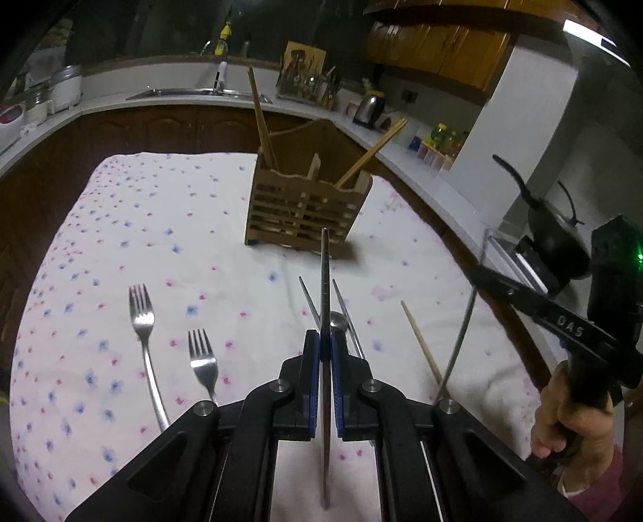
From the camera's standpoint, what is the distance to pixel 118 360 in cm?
17.1

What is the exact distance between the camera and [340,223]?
0.34m

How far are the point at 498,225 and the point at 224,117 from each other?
130.6 centimetres

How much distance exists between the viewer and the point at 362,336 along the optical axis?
29.9 centimetres

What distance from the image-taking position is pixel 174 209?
0.34 metres

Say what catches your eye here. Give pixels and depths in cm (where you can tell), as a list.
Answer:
- floral tablecloth (169, 225): 31.8 cm
- spoon (340, 319)
- dark wood kitchen counter (161, 121): 84.0 cm
- kettle (372, 107): 119.2 cm
- slatted wooden utensil caddy (306, 209): 31.6 cm
- single wooden chopstick (422, 345): 31.7 cm

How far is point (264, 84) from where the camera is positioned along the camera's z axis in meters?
1.29

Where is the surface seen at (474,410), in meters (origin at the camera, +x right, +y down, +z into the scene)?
(0.209, 0.188, 0.259)

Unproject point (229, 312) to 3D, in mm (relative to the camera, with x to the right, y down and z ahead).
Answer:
(-105, 43, 260)

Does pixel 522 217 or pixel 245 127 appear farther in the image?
pixel 245 127

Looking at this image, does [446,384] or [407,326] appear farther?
[407,326]

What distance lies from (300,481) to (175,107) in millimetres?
1374

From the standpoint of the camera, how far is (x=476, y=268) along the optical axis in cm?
17.0

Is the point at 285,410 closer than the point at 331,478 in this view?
Yes

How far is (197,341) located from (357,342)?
0.596 feet

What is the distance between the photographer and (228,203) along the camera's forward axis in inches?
15.58

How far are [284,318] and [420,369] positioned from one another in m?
0.19

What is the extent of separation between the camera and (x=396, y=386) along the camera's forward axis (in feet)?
0.86
